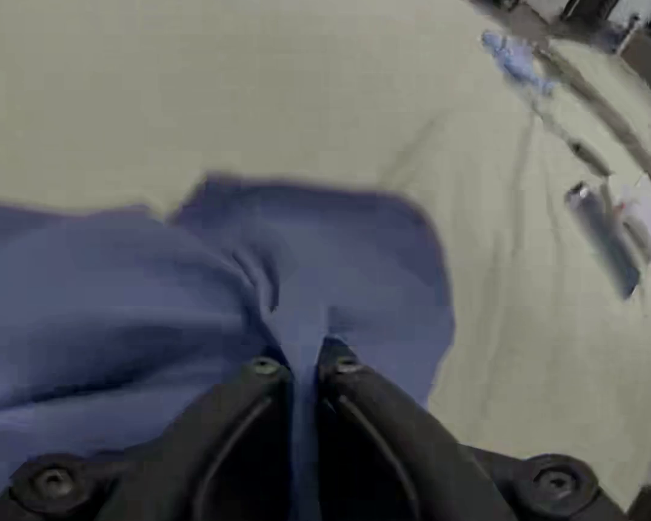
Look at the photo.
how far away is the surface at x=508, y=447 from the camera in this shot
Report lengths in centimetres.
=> 19.0 centimeters
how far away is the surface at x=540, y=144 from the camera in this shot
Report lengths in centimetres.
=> 36.5 centimeters
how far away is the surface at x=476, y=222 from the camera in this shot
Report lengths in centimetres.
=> 26.4 centimeters
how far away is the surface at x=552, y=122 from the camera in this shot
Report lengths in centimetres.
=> 41.4 centimeters
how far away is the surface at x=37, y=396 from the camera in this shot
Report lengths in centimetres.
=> 10.5 centimeters
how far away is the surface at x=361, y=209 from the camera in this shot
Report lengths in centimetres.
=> 20.9 centimeters
